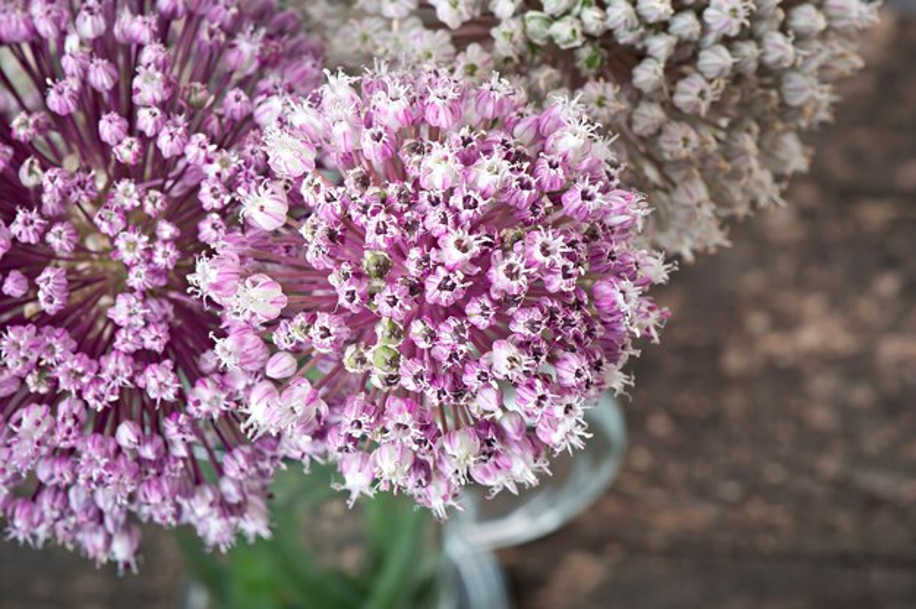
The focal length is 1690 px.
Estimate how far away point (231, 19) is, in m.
0.331
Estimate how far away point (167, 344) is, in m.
0.320
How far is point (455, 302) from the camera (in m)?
0.307
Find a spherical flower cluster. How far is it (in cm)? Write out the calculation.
Position in the image: (433, 283)
Edge pixels: (218, 349), (640, 221)
Apparent size = sqrt((640 - 218)^2 + (349 - 221)^2) = 441 px
True size ≈ 8.0 cm
Distance = focal length * true size / apparent size = 1690 * 8.0 / 441 = 30.7 cm
